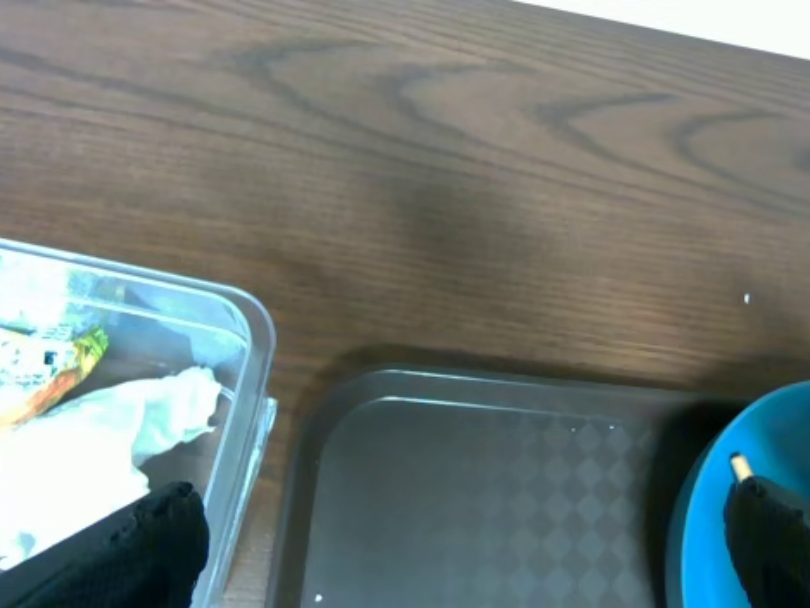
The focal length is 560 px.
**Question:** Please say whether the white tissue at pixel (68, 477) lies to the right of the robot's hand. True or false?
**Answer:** false

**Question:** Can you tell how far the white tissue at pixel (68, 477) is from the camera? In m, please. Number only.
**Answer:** 0.228

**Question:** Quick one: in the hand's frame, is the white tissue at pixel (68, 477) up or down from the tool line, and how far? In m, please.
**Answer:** 0.089 down

